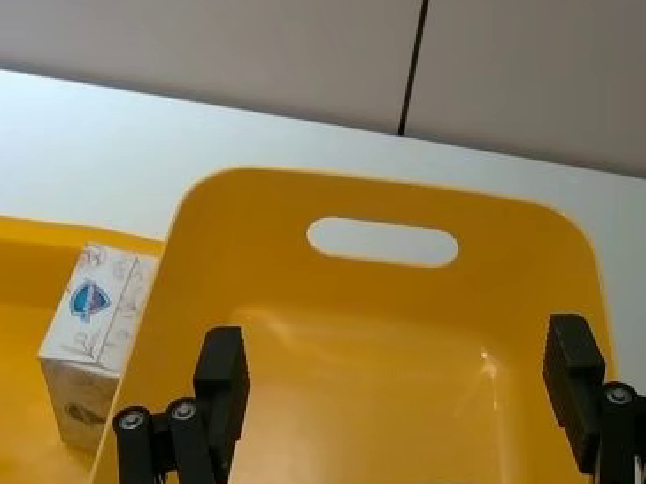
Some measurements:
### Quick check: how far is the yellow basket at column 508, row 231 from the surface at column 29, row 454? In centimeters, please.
Roughly 27.0 cm

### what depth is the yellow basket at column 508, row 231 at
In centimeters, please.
Roughly 34.8 cm

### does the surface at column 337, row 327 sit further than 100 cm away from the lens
No

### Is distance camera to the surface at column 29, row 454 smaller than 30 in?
Yes

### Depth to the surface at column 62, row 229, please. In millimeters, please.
Roughly 362 mm

